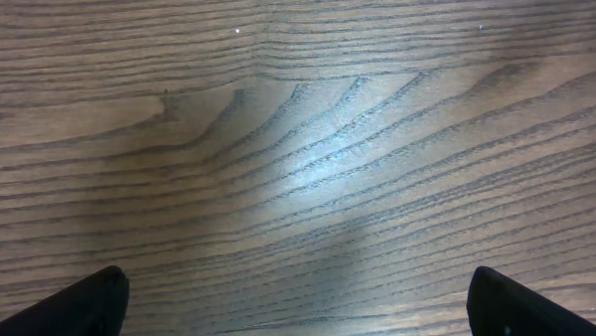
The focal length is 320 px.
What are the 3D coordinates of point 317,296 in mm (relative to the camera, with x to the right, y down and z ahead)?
(10, 67, 167)

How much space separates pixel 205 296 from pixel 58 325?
0.10 meters

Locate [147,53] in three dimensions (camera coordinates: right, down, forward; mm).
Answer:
(-73, -56, 155)

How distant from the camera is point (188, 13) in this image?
0.16 meters

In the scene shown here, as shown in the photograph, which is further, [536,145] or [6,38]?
[536,145]

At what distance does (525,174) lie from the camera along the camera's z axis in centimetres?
17.6

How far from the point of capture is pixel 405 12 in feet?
0.55

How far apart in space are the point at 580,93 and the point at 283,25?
16.5 cm

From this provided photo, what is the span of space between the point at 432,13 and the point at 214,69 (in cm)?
11.6

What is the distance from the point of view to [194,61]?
158mm

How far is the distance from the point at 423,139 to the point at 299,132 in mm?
65

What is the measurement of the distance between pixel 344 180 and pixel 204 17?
4.20 inches

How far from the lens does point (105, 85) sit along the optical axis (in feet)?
0.51

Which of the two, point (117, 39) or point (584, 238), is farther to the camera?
point (584, 238)

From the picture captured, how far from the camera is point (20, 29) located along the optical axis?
0.15 metres

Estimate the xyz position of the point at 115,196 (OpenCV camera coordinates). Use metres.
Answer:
(-0.089, 0.014, 0.156)

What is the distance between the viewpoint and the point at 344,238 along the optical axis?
0.17m

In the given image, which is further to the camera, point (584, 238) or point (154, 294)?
point (584, 238)

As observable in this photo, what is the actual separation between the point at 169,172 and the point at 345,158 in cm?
8.8

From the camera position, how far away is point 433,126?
0.17 meters

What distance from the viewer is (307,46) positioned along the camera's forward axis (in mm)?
163
